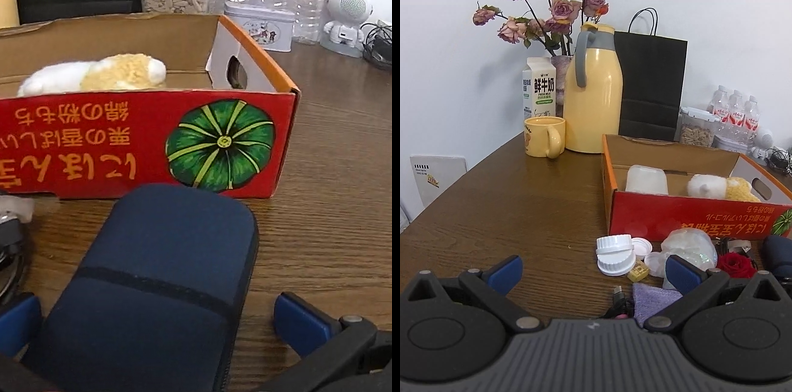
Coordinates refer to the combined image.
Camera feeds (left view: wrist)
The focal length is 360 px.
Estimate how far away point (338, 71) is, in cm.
44.3
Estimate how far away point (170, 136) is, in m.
0.185
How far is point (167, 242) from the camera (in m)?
0.151
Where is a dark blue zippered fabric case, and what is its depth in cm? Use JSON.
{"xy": [158, 278], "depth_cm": 13.6}
